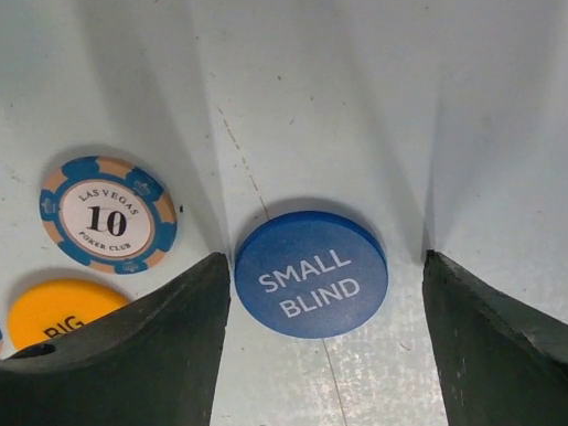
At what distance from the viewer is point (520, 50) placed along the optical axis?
0.11m

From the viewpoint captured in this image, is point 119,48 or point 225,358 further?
point 225,358

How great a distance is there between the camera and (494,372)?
83 mm

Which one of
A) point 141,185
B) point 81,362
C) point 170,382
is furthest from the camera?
point 141,185

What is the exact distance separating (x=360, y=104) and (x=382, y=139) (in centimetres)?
1.2

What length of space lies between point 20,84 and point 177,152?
0.141 ft

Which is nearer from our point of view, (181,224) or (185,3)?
(185,3)

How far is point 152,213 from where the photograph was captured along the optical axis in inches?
5.64

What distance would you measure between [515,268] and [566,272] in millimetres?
17

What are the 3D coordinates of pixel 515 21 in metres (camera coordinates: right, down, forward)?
(0.056, -0.046, 0.109)

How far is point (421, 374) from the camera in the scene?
0.17m

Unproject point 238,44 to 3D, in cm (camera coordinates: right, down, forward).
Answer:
(-1.1, -4.2, 11.9)

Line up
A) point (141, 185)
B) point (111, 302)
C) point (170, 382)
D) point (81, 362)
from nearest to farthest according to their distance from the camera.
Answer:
point (81, 362)
point (170, 382)
point (141, 185)
point (111, 302)

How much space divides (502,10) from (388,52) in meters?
0.03

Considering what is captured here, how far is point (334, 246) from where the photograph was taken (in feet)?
0.47

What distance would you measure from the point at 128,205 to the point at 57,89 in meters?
0.04

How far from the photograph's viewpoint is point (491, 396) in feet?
0.28

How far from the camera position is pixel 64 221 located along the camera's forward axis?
0.15 m

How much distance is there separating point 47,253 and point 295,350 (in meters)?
0.09

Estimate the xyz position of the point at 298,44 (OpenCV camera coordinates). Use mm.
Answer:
(4, -42, 117)

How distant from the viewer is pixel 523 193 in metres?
0.13

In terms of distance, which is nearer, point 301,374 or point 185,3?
point 185,3

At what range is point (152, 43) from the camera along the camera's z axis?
121mm
